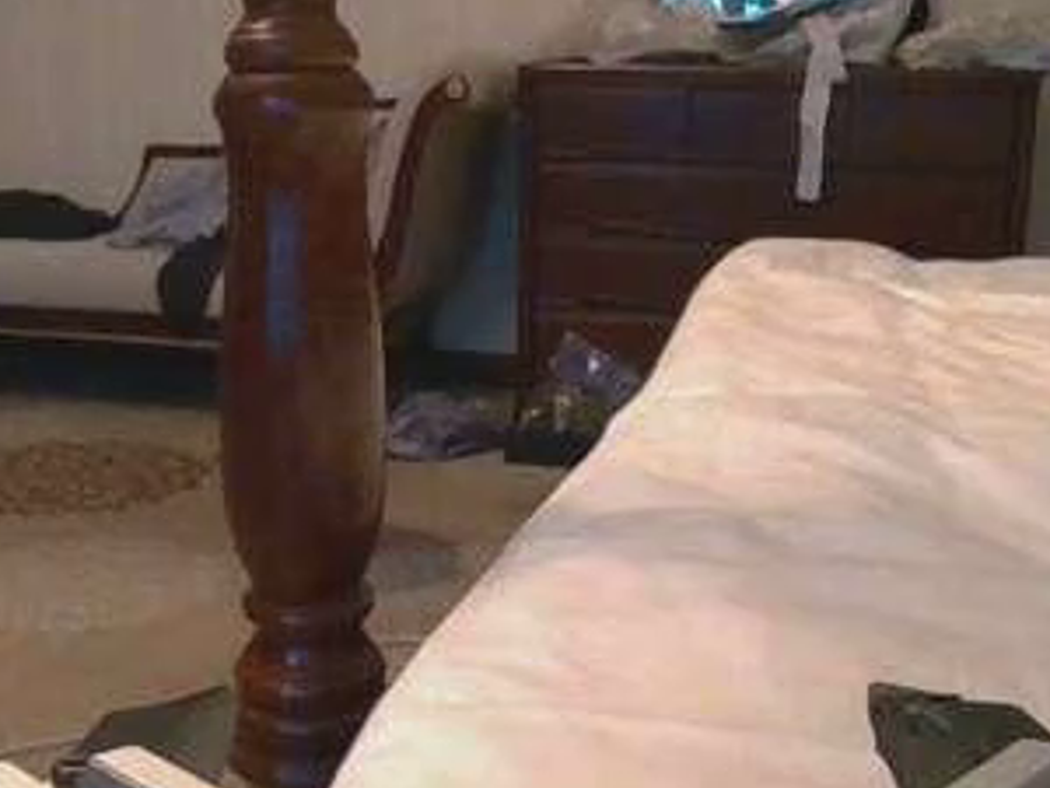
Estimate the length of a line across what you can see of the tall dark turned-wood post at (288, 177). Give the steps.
True size ≈ 7.3 cm
Endpoints: (234, 179), (363, 175)
Apparent size = √((363 - 234)² + (179 - 175)²) = 129 px
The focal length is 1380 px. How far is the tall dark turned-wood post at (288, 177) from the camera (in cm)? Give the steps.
Distance from the camera = focal length × true size / apparent size = 1380 × 7.3 / 129 = 78.1 cm
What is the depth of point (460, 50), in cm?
375.9
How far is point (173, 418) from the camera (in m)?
3.42
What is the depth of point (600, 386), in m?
3.27
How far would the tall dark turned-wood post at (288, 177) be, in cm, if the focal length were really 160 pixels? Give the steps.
Distance from the camera = focal length × true size / apparent size = 160 × 7.3 / 129 = 9.1 cm
